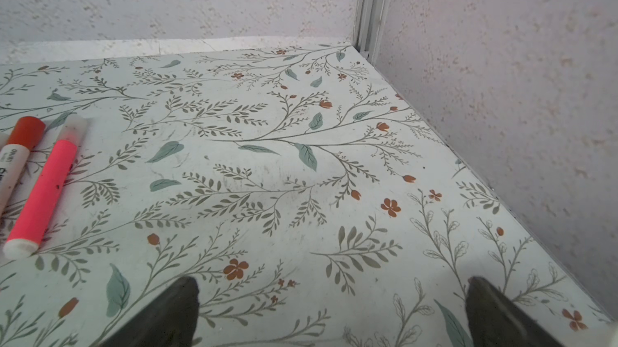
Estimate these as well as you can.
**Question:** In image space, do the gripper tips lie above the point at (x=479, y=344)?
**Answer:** Yes.

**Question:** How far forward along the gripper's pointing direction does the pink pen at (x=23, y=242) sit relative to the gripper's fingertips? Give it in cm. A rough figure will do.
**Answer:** About 7 centimetres.

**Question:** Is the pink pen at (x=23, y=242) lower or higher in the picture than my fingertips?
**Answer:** In the picture, the pink pen at (x=23, y=242) appears higher than the fingertips.

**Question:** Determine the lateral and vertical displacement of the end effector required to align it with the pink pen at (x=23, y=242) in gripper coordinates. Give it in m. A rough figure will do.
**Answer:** It's 0.19 metres left and 0.05 metres down in the gripper's frame.

